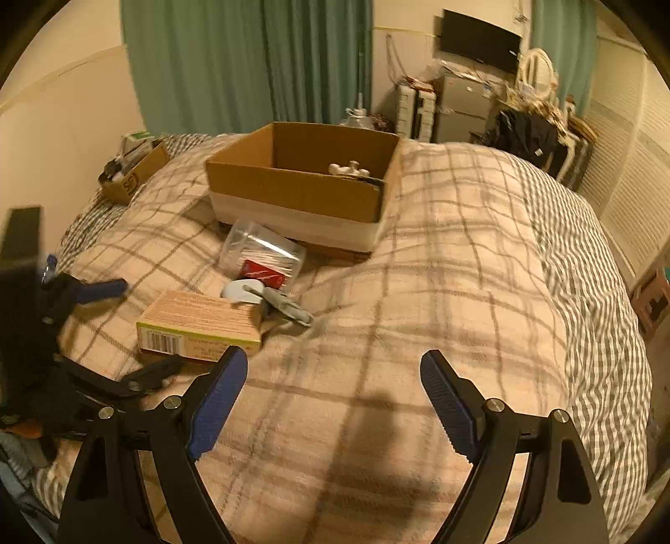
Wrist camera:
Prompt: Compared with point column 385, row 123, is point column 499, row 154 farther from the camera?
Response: no

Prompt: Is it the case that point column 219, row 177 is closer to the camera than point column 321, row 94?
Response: yes

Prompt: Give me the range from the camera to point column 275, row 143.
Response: 39.9 centimetres

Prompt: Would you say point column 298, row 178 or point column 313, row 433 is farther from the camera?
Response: point column 298, row 178

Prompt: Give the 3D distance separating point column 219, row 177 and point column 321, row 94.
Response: 231.4 centimetres

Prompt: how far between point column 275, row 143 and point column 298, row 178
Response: 21.8 centimetres

